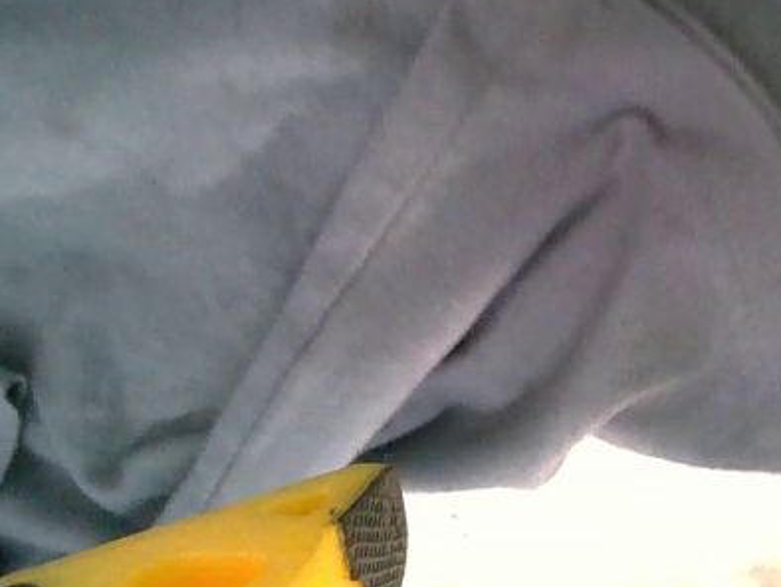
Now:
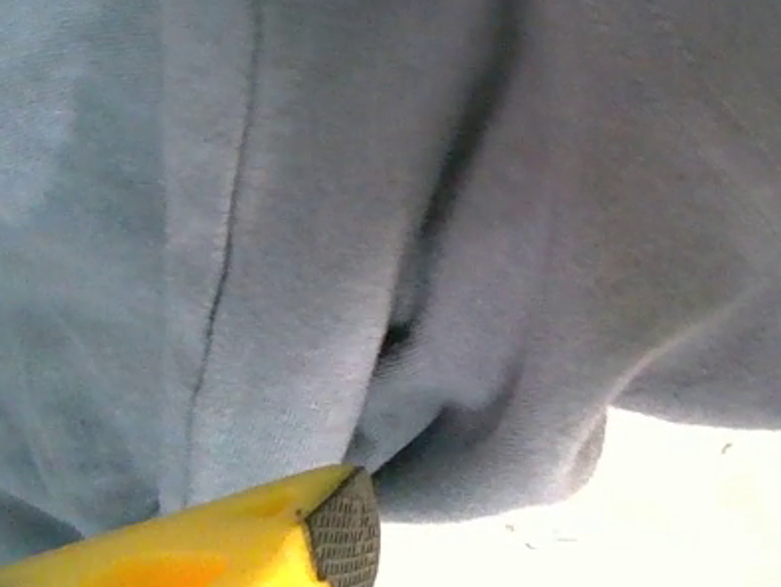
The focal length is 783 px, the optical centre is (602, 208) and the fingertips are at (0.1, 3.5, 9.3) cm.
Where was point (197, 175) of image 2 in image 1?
[367, 205]
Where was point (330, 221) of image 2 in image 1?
[451, 257]
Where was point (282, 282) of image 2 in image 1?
[402, 291]
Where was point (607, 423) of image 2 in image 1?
[584, 438]
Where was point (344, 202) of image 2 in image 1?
[465, 247]
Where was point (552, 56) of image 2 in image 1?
[635, 196]
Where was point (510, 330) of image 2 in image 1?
[540, 359]
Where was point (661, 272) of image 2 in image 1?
[663, 342]
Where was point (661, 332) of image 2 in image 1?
[654, 379]
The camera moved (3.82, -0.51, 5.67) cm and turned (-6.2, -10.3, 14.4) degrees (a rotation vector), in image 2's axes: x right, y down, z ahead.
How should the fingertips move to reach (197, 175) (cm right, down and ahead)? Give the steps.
Match in image 1: (367, 205)
Lens distortion: small
With the camera's turn undone = (367, 205) rotated by (6.2, 10.3, -14.4) degrees = (508, 162)
Disparity in x = 508 - 197 = 311 px
Pixels from centre = 508 - 602 = -94 px
Depth = (focal length * move right - pixels from centre * move ahead) / disparity = (783 * 3.82 - (-94) * 5.67) / 311 = (2991.06 - (-532.98)) / 311 = 3524.04 / 311 = 11.3 cm
Right of the camera = (x - centre x) * depth / focal length = (197 - 602) * 11.3 / 783 = -5.8 cm
Down from the camera = (y - centre y) * depth / focal length = (175 - 208) * 11.3 / 783 = -0.5 cm
From the fingertips = (right, down, depth) - fingertips = (-5.8, -0.5, 11.3) - (0.1, 3.5, 9.3) = (-5.9, -4.0, 2.0) cm
Between the fingers? no
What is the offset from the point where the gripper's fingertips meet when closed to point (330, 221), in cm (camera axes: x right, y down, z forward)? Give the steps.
Match in image 1: (451, 257)
Lens distortion: small
With the camera's turn undone = (451, 257) rotated by (6.2, 10.3, -14.4) degrees = (598, 191)
Disparity in x = 598 - 330 = 268 px
Pixels from centre = 598 - 602 = -4 px
Depth = (focal length * move right - pixels from centre * move ahead) / disparity = (783 * 3.82 - (-4) * 5.67) / 268 = (2991.06 - (-22.68)) / 268 = 3013.74 / 268 = 11.2 cm
Right of the camera = (x - centre x) * depth / focal length = (330 - 602) * 11.2 / 783 = -3.9 cm
Down from the camera = (y - centre y) * depth / focal length = (221 - 208) * 11.2 / 783 = 0.2 cm
From the fingertips = (right, down, depth) - fingertips = (-3.9, 0.2, 11.2) - (0.1, 3.5, 9.3) = (-4.0, -3.3, 1.9) cm
Between the fingers? no
